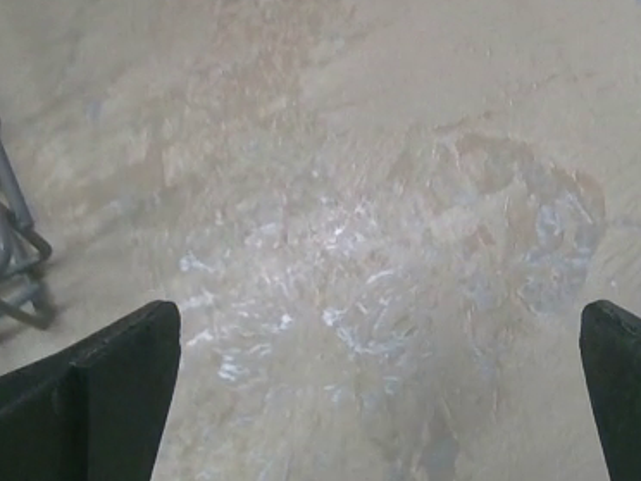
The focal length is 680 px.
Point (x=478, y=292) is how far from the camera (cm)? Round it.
24
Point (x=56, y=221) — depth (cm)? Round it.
25
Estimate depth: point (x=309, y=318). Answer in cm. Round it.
24
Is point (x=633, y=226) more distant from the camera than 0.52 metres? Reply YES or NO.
NO
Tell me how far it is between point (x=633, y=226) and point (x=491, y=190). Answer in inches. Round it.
2
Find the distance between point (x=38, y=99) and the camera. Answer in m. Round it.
0.27
